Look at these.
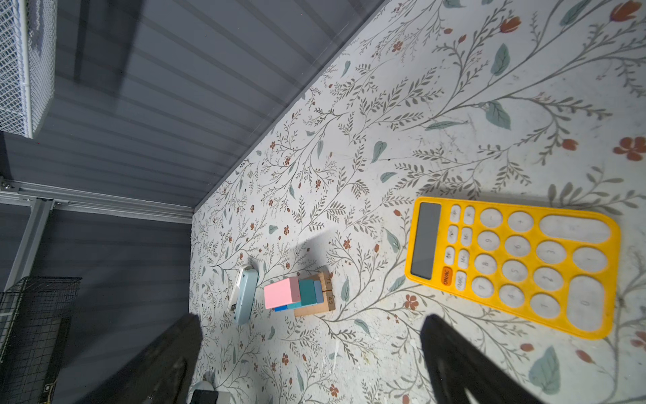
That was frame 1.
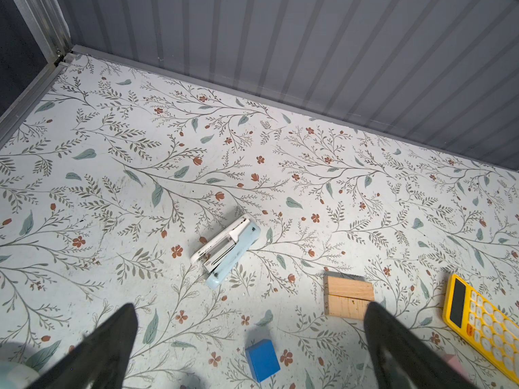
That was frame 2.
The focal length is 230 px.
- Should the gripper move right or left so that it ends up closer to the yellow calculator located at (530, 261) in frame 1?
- right
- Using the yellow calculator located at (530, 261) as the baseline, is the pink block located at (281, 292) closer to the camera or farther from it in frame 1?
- farther
